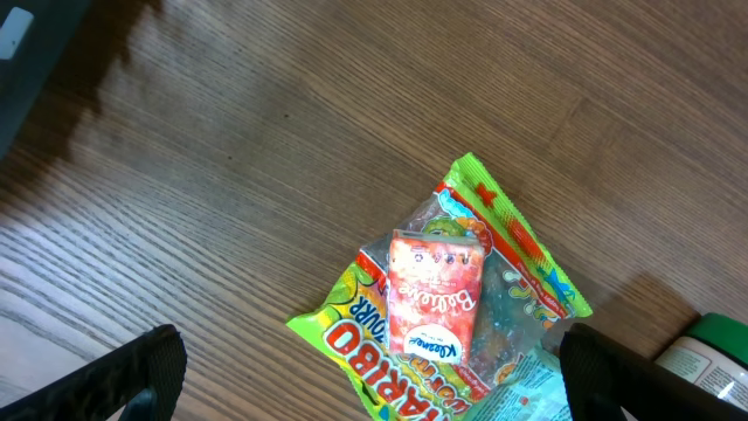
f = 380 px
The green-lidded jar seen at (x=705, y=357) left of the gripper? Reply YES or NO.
NO.
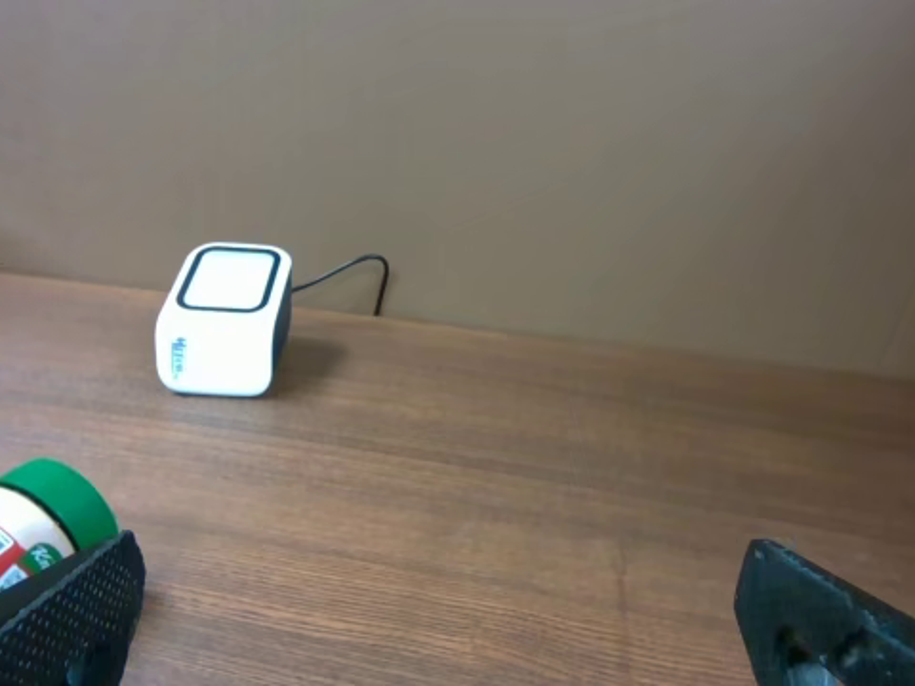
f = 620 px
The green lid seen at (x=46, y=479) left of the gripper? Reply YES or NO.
YES.
